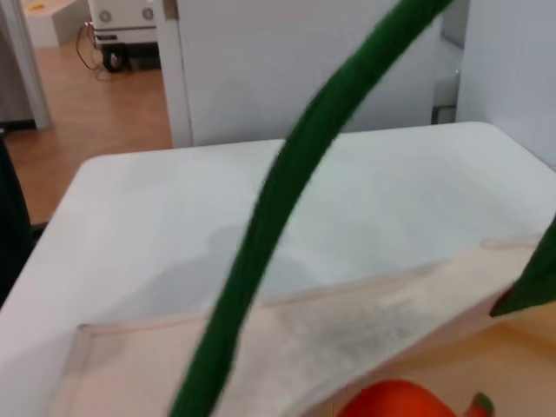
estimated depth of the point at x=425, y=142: 708 millimeters
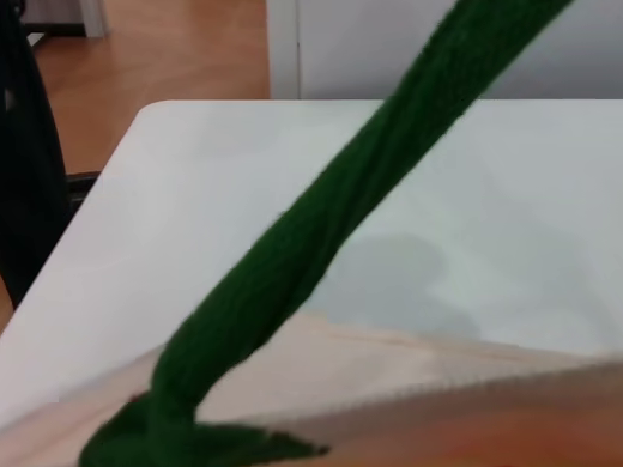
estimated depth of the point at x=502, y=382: 363 millimeters
